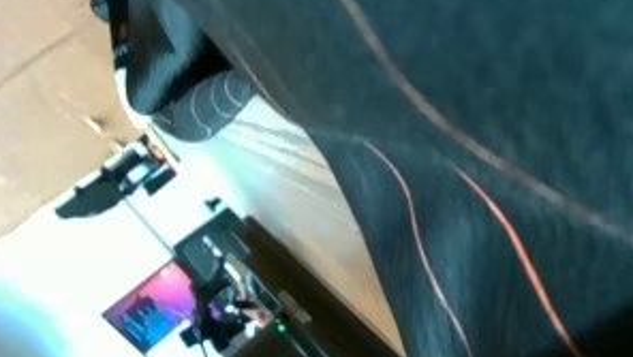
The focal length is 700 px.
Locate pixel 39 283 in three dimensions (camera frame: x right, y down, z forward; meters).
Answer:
(-1.156, 0.449, 3.152)

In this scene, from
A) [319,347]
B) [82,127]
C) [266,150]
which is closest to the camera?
[266,150]

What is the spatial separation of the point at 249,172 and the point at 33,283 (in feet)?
9.877

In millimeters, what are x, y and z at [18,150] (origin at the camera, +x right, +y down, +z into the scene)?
(-363, -34, 927)

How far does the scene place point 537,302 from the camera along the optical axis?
0.251 ft

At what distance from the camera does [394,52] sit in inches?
3.18

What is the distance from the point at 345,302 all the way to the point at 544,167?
0.357 meters

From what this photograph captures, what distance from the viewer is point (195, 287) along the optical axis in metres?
3.088

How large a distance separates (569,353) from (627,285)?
0.48 inches

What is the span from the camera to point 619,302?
0.223ft

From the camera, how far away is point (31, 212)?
954 mm

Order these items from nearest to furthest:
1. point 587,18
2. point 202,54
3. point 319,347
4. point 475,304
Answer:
1. point 587,18
2. point 475,304
3. point 202,54
4. point 319,347

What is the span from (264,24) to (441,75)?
3.5cm

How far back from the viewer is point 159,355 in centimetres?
331.0

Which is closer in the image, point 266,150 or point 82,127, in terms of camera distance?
point 266,150

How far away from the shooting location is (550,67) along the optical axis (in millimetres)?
63

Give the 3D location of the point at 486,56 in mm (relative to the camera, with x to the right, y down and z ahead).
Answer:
(17, -12, 69)

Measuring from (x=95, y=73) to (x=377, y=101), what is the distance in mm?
900

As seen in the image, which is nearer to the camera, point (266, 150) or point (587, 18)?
point (587, 18)

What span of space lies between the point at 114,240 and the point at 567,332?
3.294 meters

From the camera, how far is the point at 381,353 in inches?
15.56

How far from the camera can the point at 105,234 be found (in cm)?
321.0

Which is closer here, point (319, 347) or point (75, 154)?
point (319, 347)
